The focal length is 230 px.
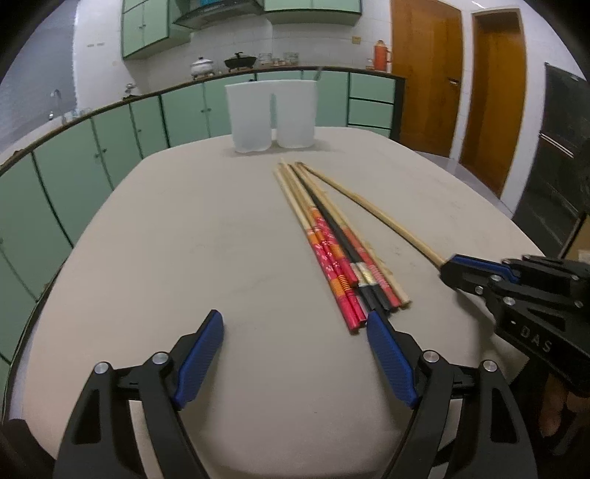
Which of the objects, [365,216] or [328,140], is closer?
[365,216]

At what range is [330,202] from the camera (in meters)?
0.213

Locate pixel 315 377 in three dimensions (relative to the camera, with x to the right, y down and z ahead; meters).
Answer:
(0.010, 0.063, 0.099)

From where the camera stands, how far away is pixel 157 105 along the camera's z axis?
1466 millimetres

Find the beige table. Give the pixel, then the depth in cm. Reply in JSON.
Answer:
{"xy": [166, 258], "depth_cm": 16.3}

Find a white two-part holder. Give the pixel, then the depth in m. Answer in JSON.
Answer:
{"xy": [271, 114], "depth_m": 0.318}

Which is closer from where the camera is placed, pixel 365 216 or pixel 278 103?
pixel 365 216

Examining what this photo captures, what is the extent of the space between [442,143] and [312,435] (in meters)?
2.901

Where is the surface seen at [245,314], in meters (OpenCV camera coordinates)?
(-0.029, 0.037, 0.127)

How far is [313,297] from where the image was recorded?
13.6 centimetres

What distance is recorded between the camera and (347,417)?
82 mm

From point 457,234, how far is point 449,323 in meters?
0.111

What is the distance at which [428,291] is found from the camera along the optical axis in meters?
0.135

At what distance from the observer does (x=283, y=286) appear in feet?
0.469

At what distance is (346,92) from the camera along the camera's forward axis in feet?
4.653

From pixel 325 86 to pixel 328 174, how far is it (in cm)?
164.3

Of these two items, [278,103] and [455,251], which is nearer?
[455,251]

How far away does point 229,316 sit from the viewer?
0.126 meters
